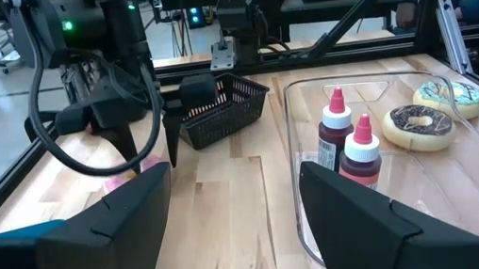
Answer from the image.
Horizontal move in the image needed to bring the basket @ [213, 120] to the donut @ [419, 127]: right.
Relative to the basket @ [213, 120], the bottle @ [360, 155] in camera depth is closer.
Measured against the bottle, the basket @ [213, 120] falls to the left in the image.
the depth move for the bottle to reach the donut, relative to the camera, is farther
